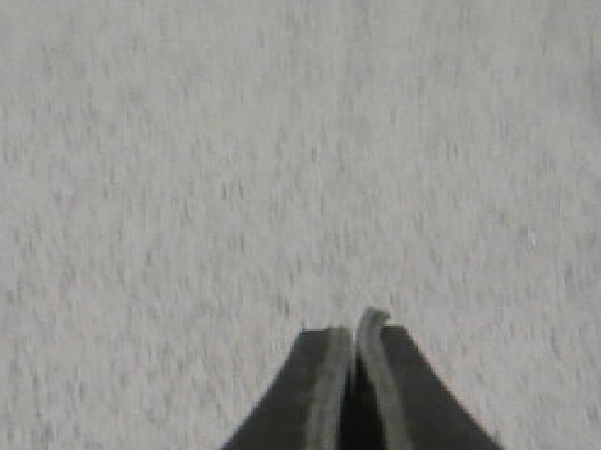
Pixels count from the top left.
What's the distance from my viewpoint to point (x=382, y=410), in m? Use a full sentence.

The estimated depth of point (x=382, y=410) from the camera is 0.093 m.

What is the depth value of point (x=238, y=202), in m? Use a full sentence.

The depth of point (x=238, y=202) is 0.338 m.

Looking at this photo, what's the depth of point (x=72, y=75), in m? Use a full sentence.

Seen from the camera, point (x=72, y=75) lies at a depth of 0.393 m.

How far does point (x=72, y=75) sit from point (x=150, y=135), in m? Use a full sentence.

Taking depth into account, point (x=150, y=135) and point (x=72, y=75) are 0.058 m apart.

At what distance from the camera does point (x=287, y=410) appear, in m? Use a full sentence.

From the viewpoint of this photo, point (x=287, y=410) is 0.094 m away.

How far back from the lens is point (x=391, y=445), in m? Use a full sentence.

The z-distance from the camera to point (x=391, y=445) is 0.085 m.

Looking at this photo, what's the depth of point (x=440, y=352), in m? Use a full sentence.

The distance from the camera to point (x=440, y=352) is 0.291 m.

